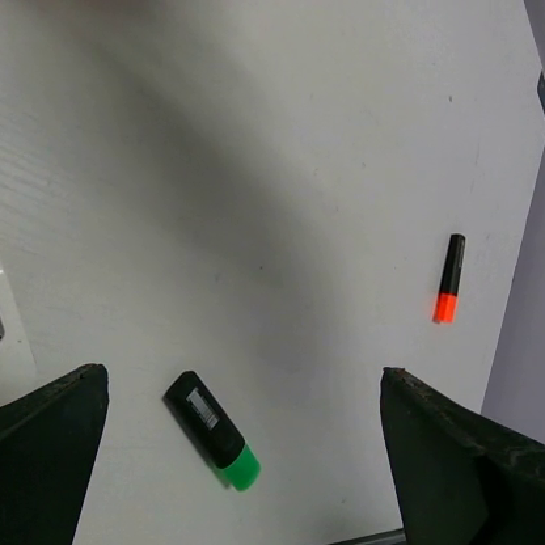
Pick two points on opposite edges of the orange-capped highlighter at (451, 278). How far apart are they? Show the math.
True size ≈ 10.5 cm
Edges: (442, 322), (460, 235)
Size in pixels = √((460 - 442)² + (322 - 235)²) = 89 px
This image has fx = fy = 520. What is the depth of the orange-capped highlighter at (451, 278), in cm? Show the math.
Depth = focal length · true size / size in pixels = 520 · 10.5 / 89 = 61.3 cm
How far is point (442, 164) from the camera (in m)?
0.556
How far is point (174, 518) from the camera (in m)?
0.337
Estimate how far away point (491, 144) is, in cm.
65.9
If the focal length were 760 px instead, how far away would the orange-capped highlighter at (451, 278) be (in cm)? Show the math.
Depth = focal length · true size / size in pixels = 760 · 10.5 / 89 = 89.7 cm
